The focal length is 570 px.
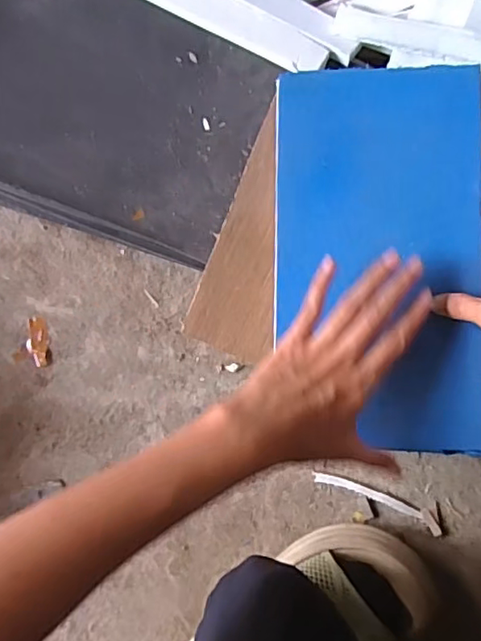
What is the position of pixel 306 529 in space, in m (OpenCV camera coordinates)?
(0.058, 0.183, 0.508)

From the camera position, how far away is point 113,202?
48.3cm

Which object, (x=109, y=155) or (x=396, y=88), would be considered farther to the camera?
(x=109, y=155)

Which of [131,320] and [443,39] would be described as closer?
[443,39]

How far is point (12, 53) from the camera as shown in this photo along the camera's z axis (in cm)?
50.5

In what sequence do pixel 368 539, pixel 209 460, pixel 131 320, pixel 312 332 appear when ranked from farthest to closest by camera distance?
pixel 131 320 → pixel 368 539 → pixel 312 332 → pixel 209 460

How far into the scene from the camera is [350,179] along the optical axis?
0.423 metres

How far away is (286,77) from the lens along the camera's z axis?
43.1cm

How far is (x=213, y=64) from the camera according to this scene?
478 mm

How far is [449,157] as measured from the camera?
1.357 ft

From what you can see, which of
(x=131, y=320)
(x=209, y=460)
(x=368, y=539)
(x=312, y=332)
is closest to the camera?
(x=209, y=460)

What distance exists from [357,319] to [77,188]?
271 mm

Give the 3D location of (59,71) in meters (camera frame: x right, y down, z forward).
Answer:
(-0.162, -0.223, 0.500)

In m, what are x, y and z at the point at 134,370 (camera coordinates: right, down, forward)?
(-0.098, 0.046, 0.531)

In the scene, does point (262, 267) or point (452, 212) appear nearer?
point (452, 212)

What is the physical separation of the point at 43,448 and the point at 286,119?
1.197ft

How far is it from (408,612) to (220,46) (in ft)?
1.599

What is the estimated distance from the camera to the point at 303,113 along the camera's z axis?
1.395 ft

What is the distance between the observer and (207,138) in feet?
1.573

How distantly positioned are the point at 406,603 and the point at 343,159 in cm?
34.8

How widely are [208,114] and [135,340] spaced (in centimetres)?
21.5

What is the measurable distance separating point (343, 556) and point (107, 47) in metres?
0.478

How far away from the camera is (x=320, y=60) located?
45.5 centimetres
